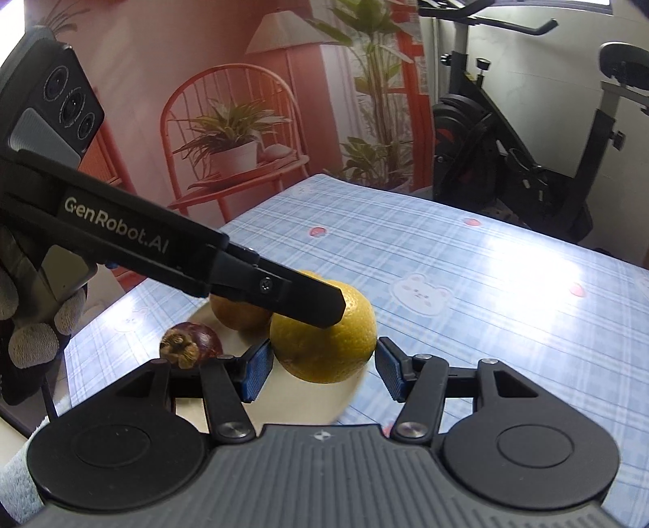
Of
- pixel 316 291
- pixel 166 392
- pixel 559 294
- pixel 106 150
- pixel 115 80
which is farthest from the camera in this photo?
pixel 106 150

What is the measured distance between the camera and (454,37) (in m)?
0.768

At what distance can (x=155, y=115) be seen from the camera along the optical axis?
0.668m

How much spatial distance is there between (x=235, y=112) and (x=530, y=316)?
0.830m

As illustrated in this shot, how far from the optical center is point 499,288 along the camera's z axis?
285mm

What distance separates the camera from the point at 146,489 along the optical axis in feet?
0.116

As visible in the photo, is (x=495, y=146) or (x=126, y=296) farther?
(x=495, y=146)

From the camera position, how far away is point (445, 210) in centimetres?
42.3

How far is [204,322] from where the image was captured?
294 millimetres

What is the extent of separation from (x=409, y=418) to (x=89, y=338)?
46.0 cm

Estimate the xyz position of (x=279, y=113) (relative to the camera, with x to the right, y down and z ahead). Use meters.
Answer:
(-0.113, -0.444, 0.802)

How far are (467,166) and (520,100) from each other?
1.314 feet

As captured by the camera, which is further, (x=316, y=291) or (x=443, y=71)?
(x=443, y=71)

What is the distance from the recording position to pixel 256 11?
604mm

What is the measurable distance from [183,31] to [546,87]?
1232 mm

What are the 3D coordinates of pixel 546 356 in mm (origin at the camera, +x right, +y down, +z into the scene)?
(205, 81, 207)

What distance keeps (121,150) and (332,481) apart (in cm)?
91.3

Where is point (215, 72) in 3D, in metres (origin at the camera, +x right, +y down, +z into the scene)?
(-0.279, -0.527, 0.670)

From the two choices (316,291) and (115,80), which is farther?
(115,80)

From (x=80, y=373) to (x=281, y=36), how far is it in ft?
2.957

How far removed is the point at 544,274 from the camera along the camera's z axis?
0.923ft

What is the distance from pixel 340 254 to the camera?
0.387 meters

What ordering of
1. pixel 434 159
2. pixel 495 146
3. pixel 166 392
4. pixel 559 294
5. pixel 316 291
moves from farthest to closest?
pixel 434 159
pixel 495 146
pixel 559 294
pixel 316 291
pixel 166 392
